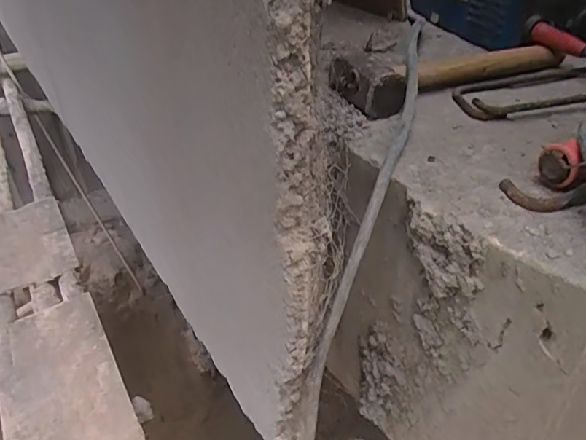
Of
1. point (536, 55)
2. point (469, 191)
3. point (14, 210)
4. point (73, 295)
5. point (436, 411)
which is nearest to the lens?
point (469, 191)

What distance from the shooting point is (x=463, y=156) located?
18.81 inches

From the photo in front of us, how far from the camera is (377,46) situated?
2.307 feet

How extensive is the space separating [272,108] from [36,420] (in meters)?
1.61

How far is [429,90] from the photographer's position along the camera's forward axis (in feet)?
1.91

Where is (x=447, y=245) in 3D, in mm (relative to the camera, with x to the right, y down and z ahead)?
(123, 21, 413)

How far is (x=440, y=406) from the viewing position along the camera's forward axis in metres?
0.51

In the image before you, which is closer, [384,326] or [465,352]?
[465,352]

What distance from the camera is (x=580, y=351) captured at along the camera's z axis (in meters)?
0.35

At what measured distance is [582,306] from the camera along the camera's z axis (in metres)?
0.33

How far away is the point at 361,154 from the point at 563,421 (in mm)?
268

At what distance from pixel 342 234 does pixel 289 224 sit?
0.14 meters

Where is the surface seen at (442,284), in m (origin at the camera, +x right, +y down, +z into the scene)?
(0.124, 0.053, 0.431)

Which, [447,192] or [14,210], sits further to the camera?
[14,210]

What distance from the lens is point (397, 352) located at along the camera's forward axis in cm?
54.9

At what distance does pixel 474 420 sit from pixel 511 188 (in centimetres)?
22.1

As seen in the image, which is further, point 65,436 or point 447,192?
point 65,436

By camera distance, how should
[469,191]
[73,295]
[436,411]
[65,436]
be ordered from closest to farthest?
[469,191]
[436,411]
[65,436]
[73,295]

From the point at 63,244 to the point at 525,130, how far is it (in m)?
2.10

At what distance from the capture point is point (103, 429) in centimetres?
155.5

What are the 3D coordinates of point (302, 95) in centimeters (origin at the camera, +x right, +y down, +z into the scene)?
(0.6, -8.1, 34.0)

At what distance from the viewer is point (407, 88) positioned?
52.0 cm

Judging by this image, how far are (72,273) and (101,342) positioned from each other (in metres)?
0.40
